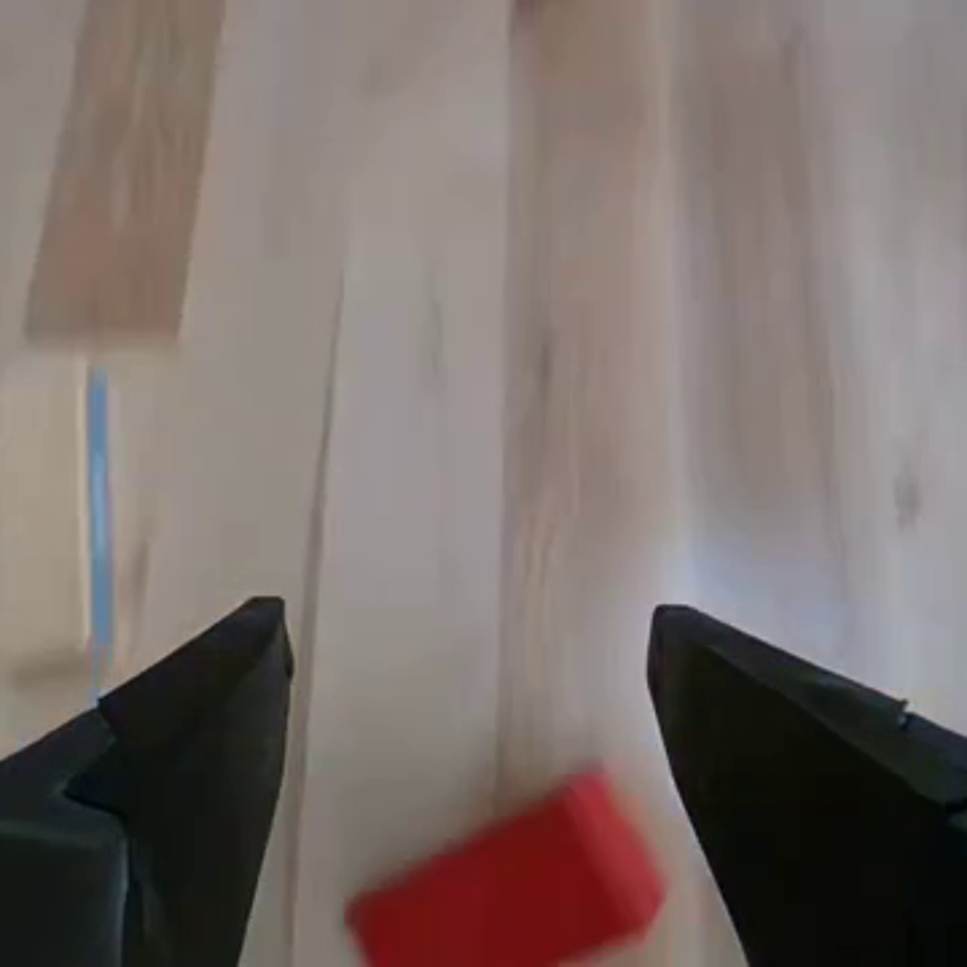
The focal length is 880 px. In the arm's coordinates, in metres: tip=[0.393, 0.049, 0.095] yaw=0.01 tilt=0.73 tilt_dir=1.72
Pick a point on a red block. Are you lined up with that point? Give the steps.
Red block: pixel (509, 874)
Where the gripper would land if lowered straight down: (506, 726)
Error right in the image ≈ 0.000 m
Error up in the image ≈ -0.030 m
Image right, in the arm's axes = (cos(yaw), sin(yaw)) = (cos(0.01), sin(0.01)) = (1.000, 0.010)
Image up, in the arm's axes = (-sin(yaw), cos(yaw)) = (-0.010, 1.000)
Move = error right * image right + error up * image up = 0.000 * (1.000, 0.010) + (-0.030) * (-0.010, 1.000) = (0.000, -0.030) m
Goal = tip + move = (0.393, 0.049) + (0.000, -0.030) = (0.393, 0.019) m
Length of the move = sqrt(0.000^2 + (-0.030)^2) = 0.030 m
Lined up (within 0.02 m)? 0.030 >= 0.02, so no
